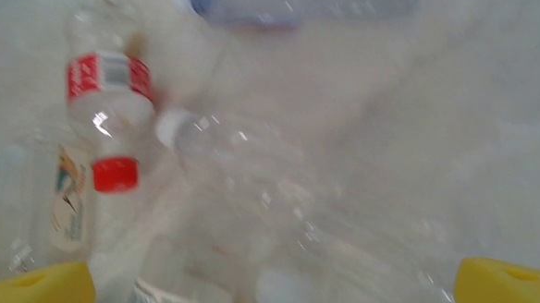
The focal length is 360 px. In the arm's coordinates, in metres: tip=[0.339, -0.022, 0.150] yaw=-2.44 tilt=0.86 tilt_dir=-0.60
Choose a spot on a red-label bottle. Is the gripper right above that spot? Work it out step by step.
Red-label bottle: at (109, 99)
Going straight down, the gripper lands at: (342, 278)
Offset right in the image ~ -0.146 m
Offset up in the image ~ 0.119 m
Image right, in the arm's axes = (cos(yaw), sin(yaw)) = (cos(-2.44), sin(-2.44)) = (-0.764, -0.645)
Image up, in the arm's axes = (-sin(yaw), cos(yaw)) = (0.645, -0.764)
Move = offset right * image right + offset up * image up = -0.146 * (-0.764, -0.645) + 0.119 * (0.645, -0.764) = (0.188, 0.003) m
Goal = tip + move = (0.339, -0.022) + (0.188, 0.003) = (0.527, -0.019) m
Distance to move = sqrt(0.188**2 + 0.003**2) = 0.188 m
Lined up (within 0.02 m)? 0.188 >= 0.02, so no
